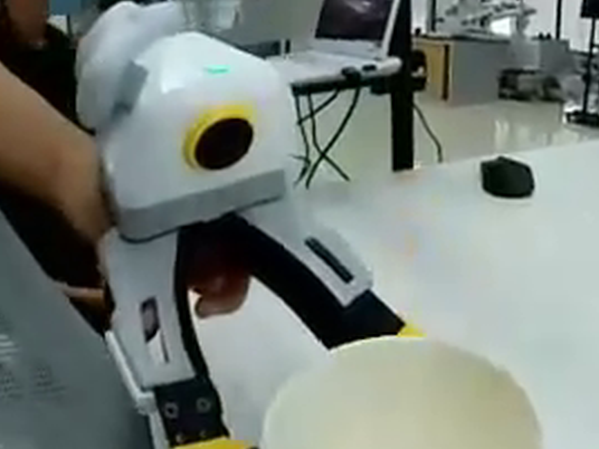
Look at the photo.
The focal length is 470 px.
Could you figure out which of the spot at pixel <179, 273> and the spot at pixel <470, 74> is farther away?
the spot at pixel <470, 74>
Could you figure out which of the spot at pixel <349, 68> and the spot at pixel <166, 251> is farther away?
the spot at pixel <349, 68>
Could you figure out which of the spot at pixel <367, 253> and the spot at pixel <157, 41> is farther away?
the spot at pixel <367, 253>
